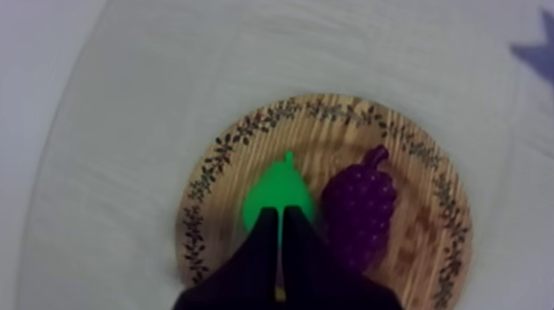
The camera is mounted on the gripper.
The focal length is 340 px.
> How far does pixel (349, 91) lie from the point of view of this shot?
14.7 in
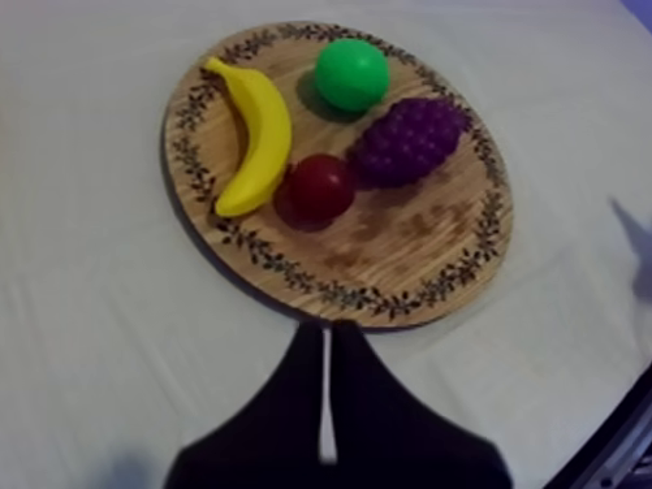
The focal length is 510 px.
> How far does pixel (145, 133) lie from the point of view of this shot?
15.7 in
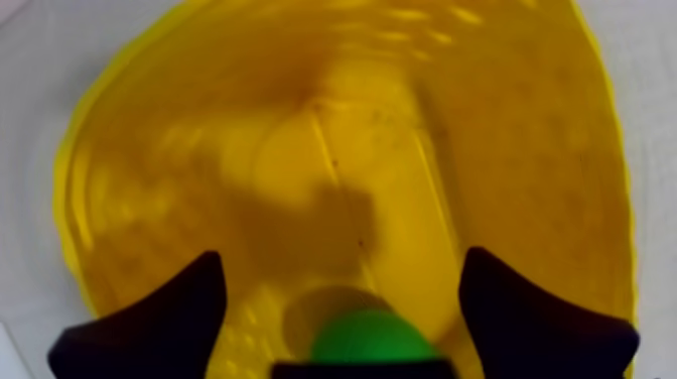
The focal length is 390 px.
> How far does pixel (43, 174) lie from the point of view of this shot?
8.5 in
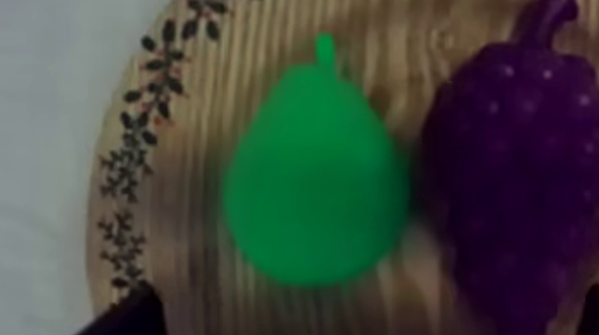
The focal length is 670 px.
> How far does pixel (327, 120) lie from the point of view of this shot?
9.2 in
